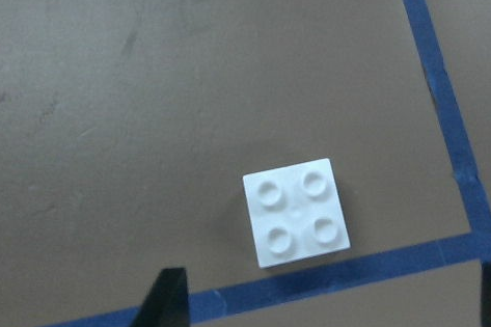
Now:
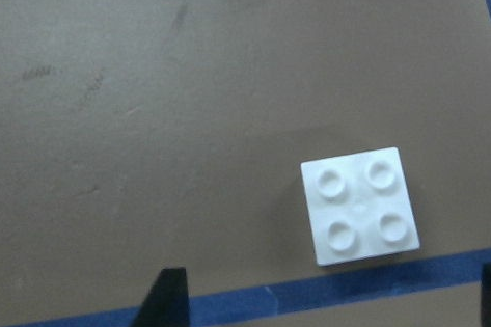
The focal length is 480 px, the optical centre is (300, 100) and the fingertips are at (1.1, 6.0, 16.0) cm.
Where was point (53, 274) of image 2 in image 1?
[12, 290]
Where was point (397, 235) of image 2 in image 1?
[328, 236]
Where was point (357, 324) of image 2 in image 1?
[298, 320]
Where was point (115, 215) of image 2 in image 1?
[71, 231]
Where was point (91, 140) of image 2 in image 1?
[47, 162]
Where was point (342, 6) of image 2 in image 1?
[280, 30]
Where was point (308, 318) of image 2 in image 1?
[255, 317]
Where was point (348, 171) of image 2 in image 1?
[284, 182]
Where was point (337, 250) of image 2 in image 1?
[276, 253]
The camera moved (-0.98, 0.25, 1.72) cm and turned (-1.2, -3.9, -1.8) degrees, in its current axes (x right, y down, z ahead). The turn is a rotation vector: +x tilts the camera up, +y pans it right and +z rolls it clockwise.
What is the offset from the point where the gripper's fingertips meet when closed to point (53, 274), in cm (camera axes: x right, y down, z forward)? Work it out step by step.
Match in image 1: (12, 290)
Lens distortion: small, but the point shifts too little to triangulate reliably
Depth ≈ 16.1 cm
Right of the camera = (x − centre x) × depth / focal length = (53 − 300) × 16.1 / 480 = -8.3 cm
Down from the camera = (y − centre y) × depth / focal length = (274 − 100) × 16.1 / 480 = 5.8 cm
Offset = (right, down, depth) − fingertips = (-8.3, 5.8, 16.1) − (1.1, 6.0, 16.0) = (-9.4, -0.2, 0.1) cm
Between the fingers? no
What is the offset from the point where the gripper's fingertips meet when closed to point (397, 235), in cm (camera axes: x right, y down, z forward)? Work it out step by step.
Match in image 1: (328, 236)
Lens distortion: small
Without the rotation = (328, 236) rotated by (1.2, 3.9, 1.8) degrees = (357, 227)
Shift in x = 357 − 397 = -40 px
Pixels from centre = 357 − 300 = 57 px
Depth = (focal length × move right − pixels from centre × move ahead) / shift = (480 × (-0.98) − 57 × 1.72) / (-40) = (-470.4 − 98.04) / (-40) = -568.44 / (-40) = 14.2 cm
Right of the camera = (x − centre x) × depth / focal length = (397 − 300) × 14.2 / 480 = 2.9 cm
Down from the camera = (y − centre y) × depth / focal length = (235 − 100) × 14.2 / 480 = 4.0 cm
Offset = (right, down, depth) − fingertips = (2.9, 4.0, 14.2) − (1.1, 6.0, 16.0) = (1.8, -2.0, -1.8) cm
Between the fingers? no
